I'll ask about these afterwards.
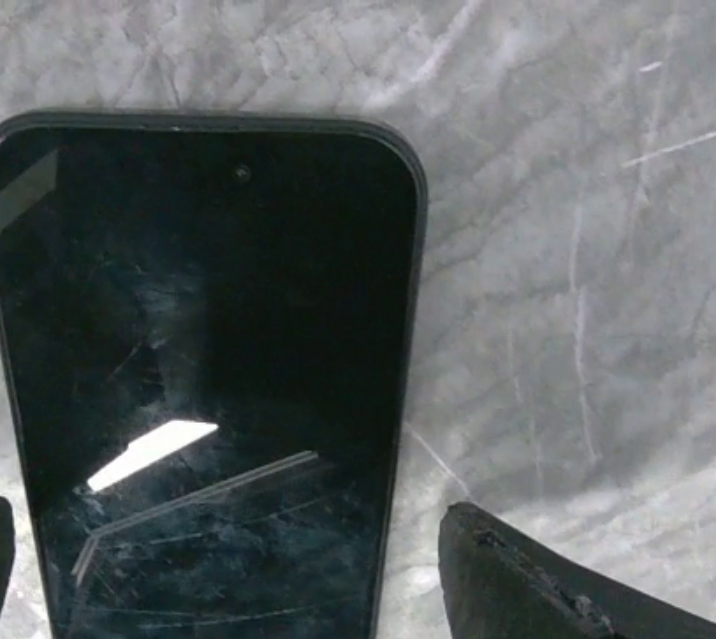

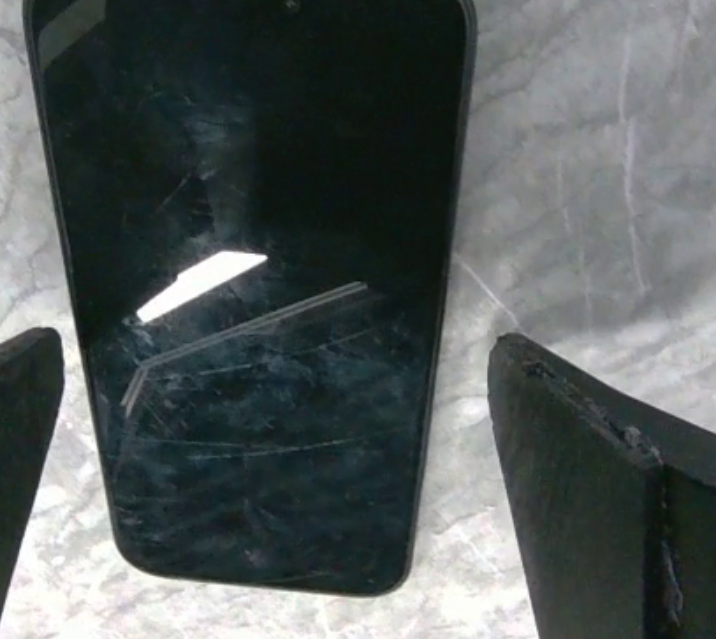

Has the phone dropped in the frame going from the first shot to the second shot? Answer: no
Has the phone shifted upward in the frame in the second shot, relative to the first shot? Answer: yes
